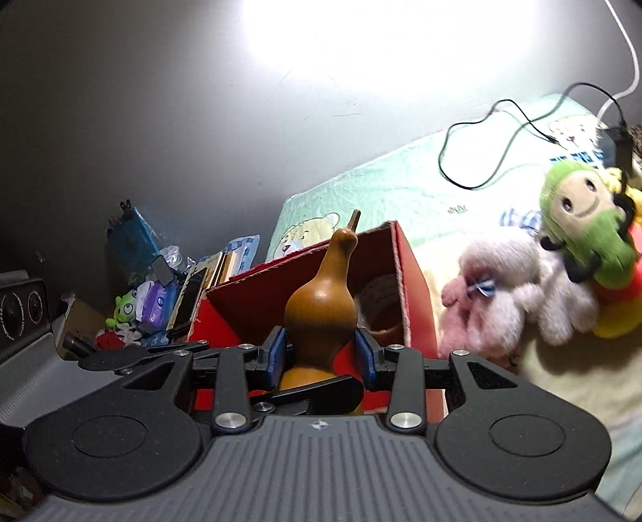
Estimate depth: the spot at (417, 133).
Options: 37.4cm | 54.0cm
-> 54.0cm
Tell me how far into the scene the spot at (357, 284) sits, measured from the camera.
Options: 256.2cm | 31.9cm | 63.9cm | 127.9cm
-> 31.9cm
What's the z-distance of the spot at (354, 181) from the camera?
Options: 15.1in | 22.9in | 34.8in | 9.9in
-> 22.9in
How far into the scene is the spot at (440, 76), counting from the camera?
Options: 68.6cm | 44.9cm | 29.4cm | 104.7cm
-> 44.9cm
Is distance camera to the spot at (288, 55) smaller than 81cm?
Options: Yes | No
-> Yes
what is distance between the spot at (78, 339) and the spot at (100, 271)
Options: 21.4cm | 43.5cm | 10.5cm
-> 43.5cm
